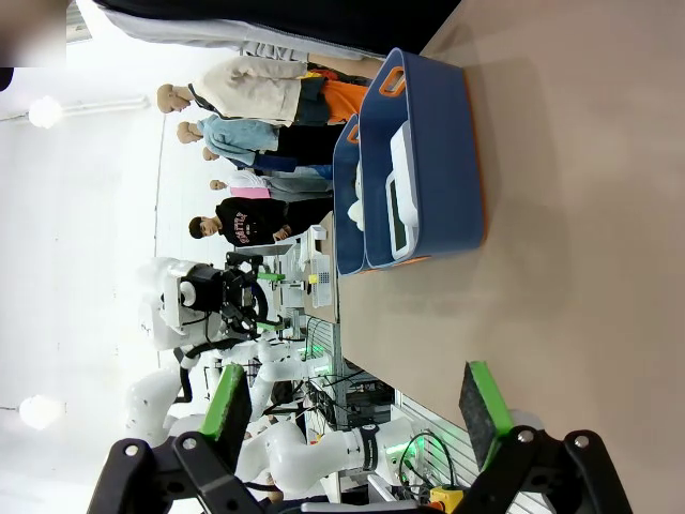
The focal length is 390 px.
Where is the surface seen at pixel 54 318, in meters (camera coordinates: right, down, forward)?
(-3.433, 0.644, 3.666)

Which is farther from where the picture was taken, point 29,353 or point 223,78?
point 29,353

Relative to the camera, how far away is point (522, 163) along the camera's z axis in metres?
0.367

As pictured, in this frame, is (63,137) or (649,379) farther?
(63,137)

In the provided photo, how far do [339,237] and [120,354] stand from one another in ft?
14.265

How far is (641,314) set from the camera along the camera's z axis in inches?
9.07

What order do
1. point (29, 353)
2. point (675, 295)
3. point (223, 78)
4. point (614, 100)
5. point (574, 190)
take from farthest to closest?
point (29, 353) → point (223, 78) → point (574, 190) → point (614, 100) → point (675, 295)

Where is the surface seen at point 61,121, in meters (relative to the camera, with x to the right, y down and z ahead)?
(-3.444, -1.742, 3.615)

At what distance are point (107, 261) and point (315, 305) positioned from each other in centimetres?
307.0

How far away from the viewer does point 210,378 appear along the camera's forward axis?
14.060ft

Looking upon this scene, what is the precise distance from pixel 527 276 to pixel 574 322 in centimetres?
8.0

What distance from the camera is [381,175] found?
1.999 feet

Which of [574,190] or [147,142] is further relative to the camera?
[147,142]

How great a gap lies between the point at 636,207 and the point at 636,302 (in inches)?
2.86

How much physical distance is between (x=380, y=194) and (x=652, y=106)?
17.20 inches

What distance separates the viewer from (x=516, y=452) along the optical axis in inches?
3.80

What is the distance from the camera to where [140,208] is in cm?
411.4

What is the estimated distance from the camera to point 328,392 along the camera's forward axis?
2037 mm

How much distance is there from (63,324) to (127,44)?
10.568 ft

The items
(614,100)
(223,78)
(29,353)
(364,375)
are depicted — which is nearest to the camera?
(614,100)

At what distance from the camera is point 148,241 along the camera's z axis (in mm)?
4168

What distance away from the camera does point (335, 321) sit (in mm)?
1941

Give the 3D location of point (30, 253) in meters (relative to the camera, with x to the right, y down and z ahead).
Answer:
(-3.709, -0.130, 3.528)
